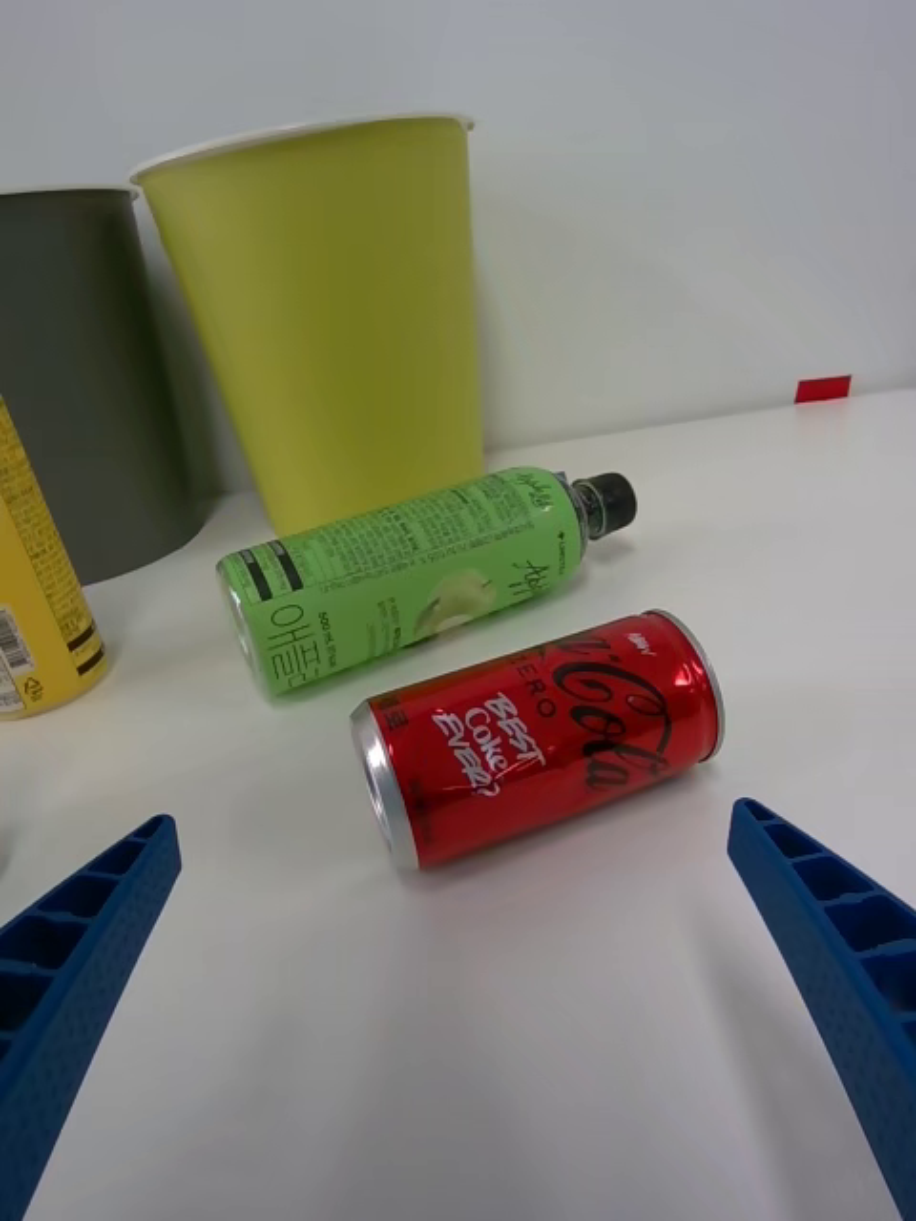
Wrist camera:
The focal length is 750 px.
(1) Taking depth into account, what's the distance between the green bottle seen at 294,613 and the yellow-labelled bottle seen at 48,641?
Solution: Best guess: 12.9 centimeters.
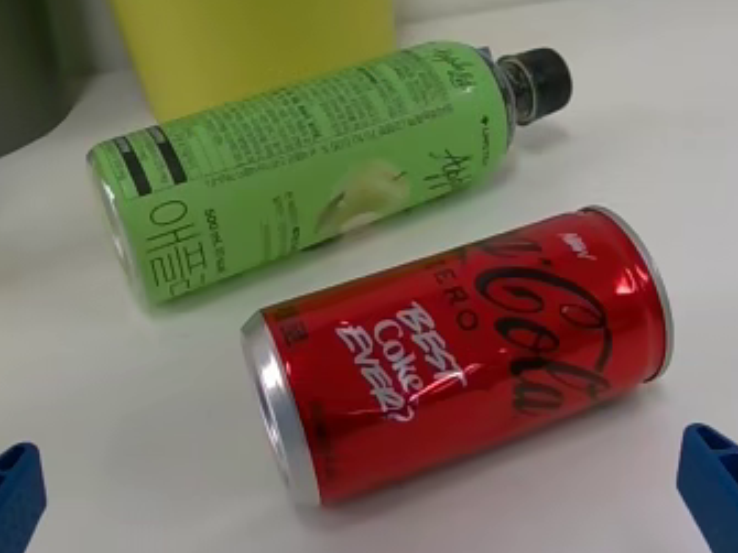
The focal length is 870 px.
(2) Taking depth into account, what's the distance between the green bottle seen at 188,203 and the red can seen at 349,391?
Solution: Best guess: 12.3 centimeters.
